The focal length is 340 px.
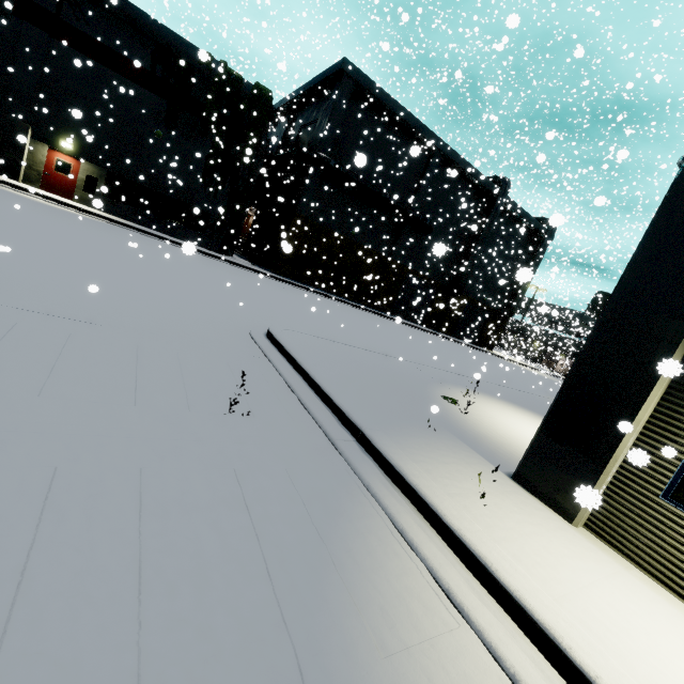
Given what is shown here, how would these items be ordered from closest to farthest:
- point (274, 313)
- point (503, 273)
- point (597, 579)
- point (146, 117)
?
point (597, 579), point (274, 313), point (146, 117), point (503, 273)

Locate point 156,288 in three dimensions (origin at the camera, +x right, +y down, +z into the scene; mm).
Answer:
(-4994, -1454, 9211)

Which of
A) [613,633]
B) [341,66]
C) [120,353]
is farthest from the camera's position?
[341,66]

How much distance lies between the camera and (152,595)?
204cm

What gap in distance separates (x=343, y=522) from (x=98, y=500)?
6.72ft

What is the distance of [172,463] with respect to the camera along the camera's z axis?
3.16 m

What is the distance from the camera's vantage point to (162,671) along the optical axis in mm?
1731

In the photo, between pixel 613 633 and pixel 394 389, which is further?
pixel 394 389

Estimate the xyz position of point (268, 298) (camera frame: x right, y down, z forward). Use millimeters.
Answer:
(-3249, -1921, 15180)

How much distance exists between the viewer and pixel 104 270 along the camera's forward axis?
882 centimetres

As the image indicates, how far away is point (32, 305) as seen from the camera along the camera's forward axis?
5234 millimetres

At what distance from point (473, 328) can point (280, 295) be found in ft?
103

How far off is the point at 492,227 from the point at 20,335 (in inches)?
1470

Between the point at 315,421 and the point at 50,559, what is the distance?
3.38m

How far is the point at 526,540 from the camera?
374 centimetres

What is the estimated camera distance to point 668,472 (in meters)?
4.07

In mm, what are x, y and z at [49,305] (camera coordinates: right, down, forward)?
(-4687, -591, 5484)

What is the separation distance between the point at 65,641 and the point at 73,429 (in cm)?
189

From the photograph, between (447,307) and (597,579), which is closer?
(597,579)

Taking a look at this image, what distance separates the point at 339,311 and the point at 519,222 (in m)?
29.4

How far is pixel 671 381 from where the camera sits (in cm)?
422

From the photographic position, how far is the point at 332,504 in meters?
3.47

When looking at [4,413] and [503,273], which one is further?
[503,273]
